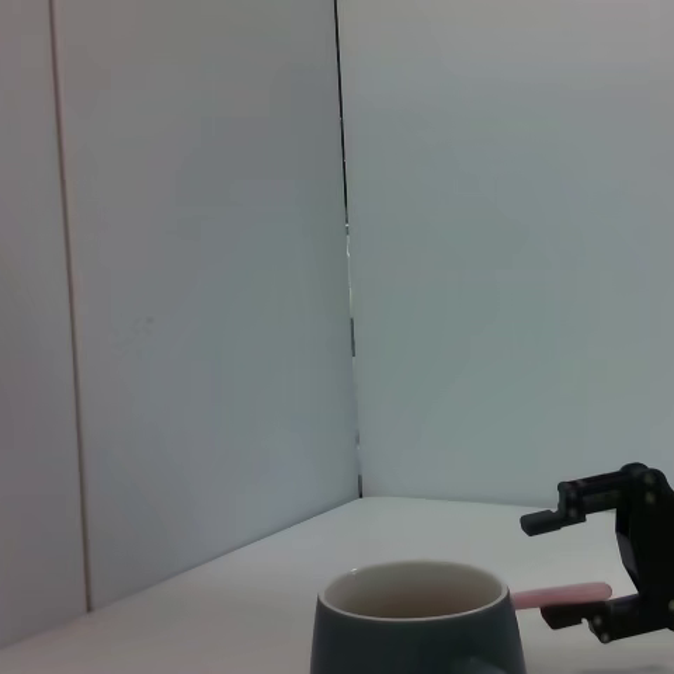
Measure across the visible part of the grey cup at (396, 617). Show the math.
Physical size ≈ 7.5 cm
Endpoints: (315, 617), (514, 617)
Apparent size = 514 - 315 = 199 px
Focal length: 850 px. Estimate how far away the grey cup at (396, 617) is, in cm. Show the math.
Distance from the camera = focal length · physical size / apparent size = 850 · 7.5 / 199 = 32.0 cm
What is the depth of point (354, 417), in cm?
96.0
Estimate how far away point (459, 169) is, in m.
0.886
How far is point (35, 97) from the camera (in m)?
0.598
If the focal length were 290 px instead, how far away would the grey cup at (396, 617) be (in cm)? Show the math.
Distance from the camera = focal length · physical size / apparent size = 290 · 7.5 / 199 = 10.9 cm
